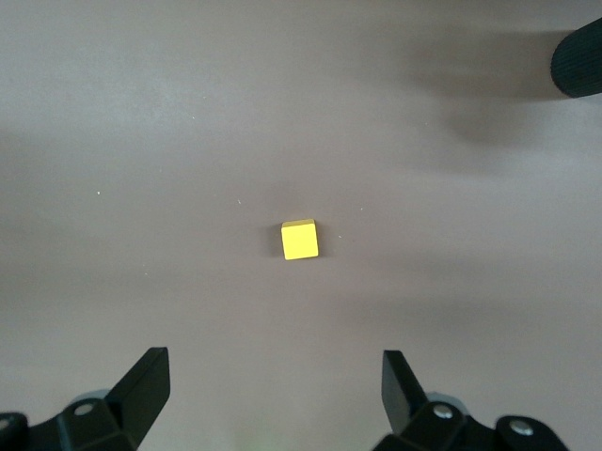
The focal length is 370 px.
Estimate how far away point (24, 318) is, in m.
0.60
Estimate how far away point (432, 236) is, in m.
0.58
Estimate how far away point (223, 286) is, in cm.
59.6
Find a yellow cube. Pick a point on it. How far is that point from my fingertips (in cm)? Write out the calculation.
Where the fingertips would meet: pixel (279, 359), depth ≈ 16.4 cm
Yellow cube: pixel (299, 239), depth ≈ 53.4 cm
Forward = object depth - fingertip depth = 53.4 - 16.4 = 37.0 cm
Right of the fingertips ≈ 0.5 cm
Down from the fingertips ≈ -4.2 cm
Straight-line distance = √(forward² + right² + down²) = √(37.0² + 0.5² + (-4.2)²) = 37.2 cm
